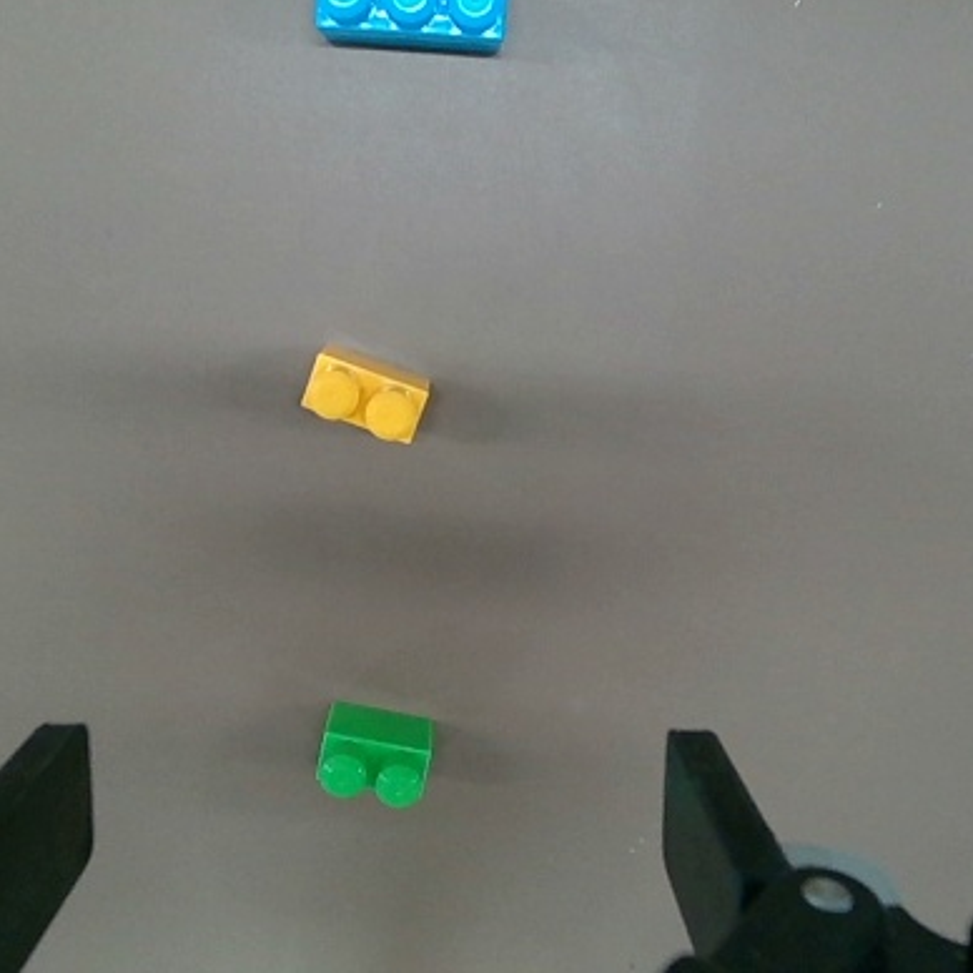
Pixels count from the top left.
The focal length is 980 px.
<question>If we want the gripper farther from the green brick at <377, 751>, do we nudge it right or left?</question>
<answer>right</answer>
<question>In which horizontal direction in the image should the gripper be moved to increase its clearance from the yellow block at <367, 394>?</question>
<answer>right</answer>
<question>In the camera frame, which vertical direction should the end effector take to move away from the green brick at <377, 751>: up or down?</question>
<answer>up</answer>
